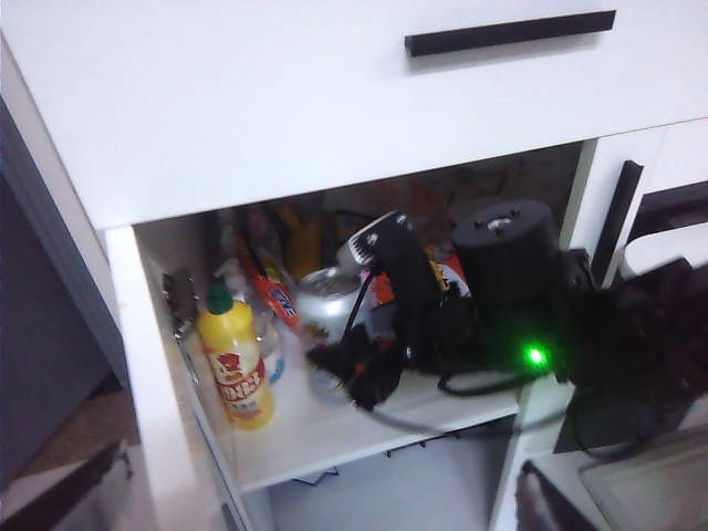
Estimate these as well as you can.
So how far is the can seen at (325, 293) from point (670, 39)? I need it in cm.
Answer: roughly 33 cm
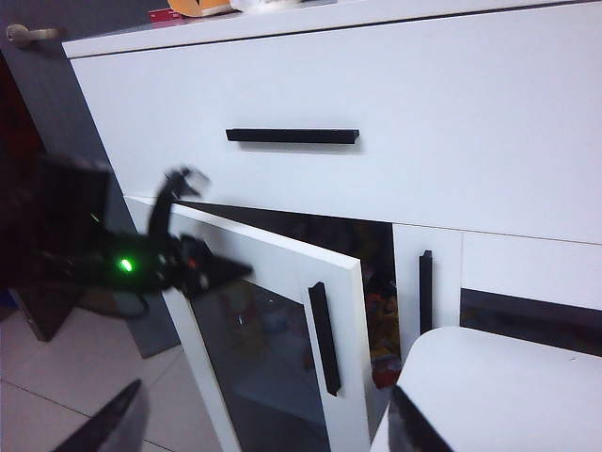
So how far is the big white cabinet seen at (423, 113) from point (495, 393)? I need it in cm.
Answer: roughly 25 cm
